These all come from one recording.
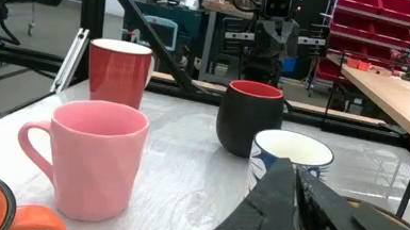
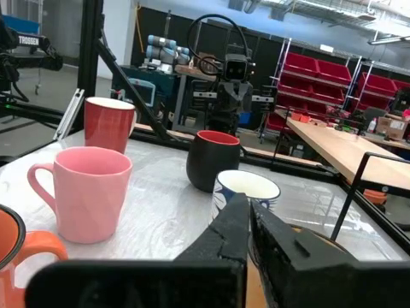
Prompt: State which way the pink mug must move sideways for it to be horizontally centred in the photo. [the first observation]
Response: Right

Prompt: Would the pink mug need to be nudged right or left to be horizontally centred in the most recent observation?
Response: Right

